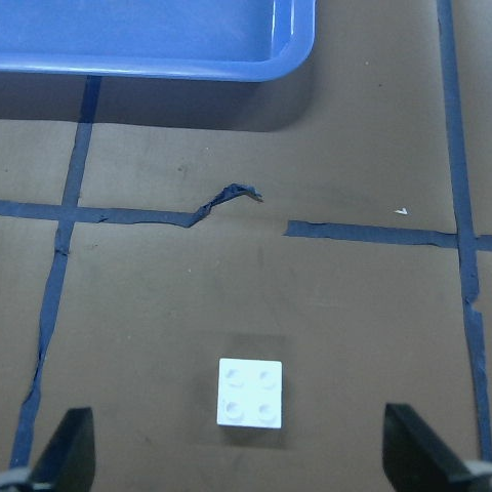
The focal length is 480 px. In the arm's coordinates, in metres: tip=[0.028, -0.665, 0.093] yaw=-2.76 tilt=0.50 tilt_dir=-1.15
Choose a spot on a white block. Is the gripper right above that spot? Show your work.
White block: at (250, 388)
Where the gripper would land: (230, 425)
Offset right in the image ≈ 0.010 m
Offset up in the image ≈ 0.017 m
Image right, in the arm's axes = (cos(yaw), sin(yaw)) = (cos(-2.76), sin(-2.76)) = (-0.928, -0.372)
Image up, in the arm's axes = (-sin(yaw), cos(yaw)) = (0.372, -0.928)
Move = offset right · image right + offset up · image up = 0.010 · (-0.928, -0.372) + 0.017 · (0.372, -0.928) = (-0.003, -0.019) m
Target = tip + move = (0.028, -0.665) + (-0.003, -0.019) = (0.025, -0.684) m
Length of the move = √((-0.003)² + (-0.019)²) = 0.019 m
Lined up (within 0.02 m)? 0.019 < 0.02, so yes
